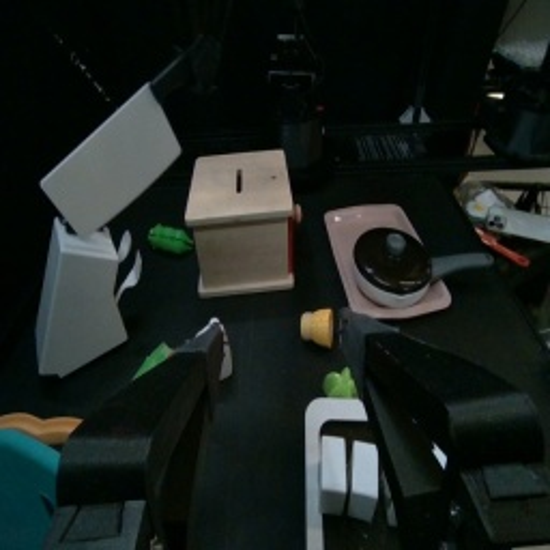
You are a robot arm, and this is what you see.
If I'm looking through this camera, how far away is the holder at x=80, y=301? Round it. Use a full sentence.

The holder at x=80, y=301 has a depth from the camera of 36 cm.

From the camera's point of view, is point x=254, y=349 or point x=394, y=82 farther away? Use a full sentence.

Checking point x=394, y=82 against point x=254, y=349, the farther from the camera turns out to be point x=394, y=82.

What's farther from the viewpoint: point x=529, y=78 or point x=368, y=108? Use a full sentence.

Measured from the camera, the farther of point x=529, y=78 and point x=368, y=108 is point x=368, y=108.

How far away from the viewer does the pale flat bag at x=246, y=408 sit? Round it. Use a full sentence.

The camera can't see the pale flat bag from here.

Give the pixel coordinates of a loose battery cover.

This photo doesn't show any loose battery cover.

